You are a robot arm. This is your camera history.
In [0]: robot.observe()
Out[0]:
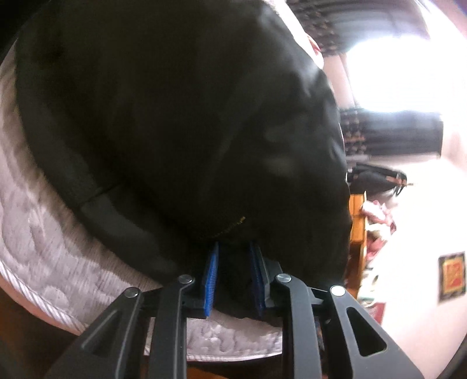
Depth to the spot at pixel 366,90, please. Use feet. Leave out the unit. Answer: 6.3
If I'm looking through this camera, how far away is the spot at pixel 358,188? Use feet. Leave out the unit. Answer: 7.0
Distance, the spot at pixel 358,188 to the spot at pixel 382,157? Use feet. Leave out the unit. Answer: 4.4
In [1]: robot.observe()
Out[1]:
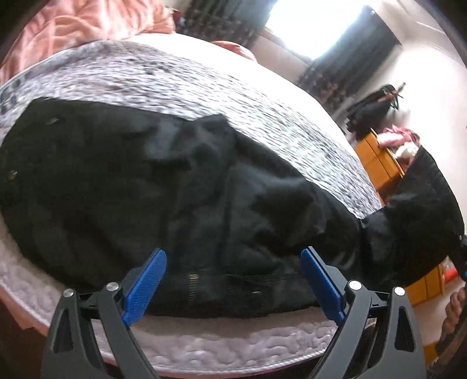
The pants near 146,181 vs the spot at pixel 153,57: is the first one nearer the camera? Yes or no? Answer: Yes
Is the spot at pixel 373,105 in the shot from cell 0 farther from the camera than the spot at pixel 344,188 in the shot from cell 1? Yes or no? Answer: Yes
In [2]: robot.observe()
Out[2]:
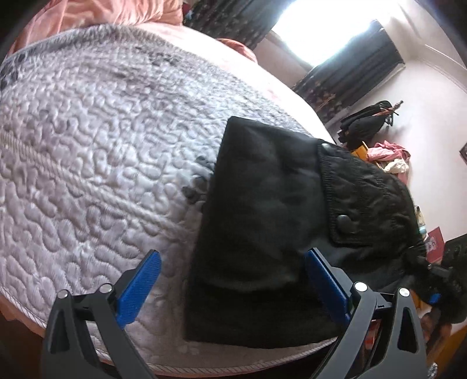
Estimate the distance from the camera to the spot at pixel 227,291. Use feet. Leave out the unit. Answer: 0.4
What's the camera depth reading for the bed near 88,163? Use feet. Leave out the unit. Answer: 0.5
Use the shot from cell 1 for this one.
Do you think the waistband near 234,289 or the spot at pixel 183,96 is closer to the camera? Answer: waistband near 234,289
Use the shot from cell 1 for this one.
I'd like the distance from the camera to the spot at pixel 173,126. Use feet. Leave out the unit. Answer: 0.7
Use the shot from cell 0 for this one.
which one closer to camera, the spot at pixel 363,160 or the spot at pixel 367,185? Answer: spot at pixel 367,185
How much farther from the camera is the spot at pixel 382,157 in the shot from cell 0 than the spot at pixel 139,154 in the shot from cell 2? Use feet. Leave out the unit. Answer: 7.6
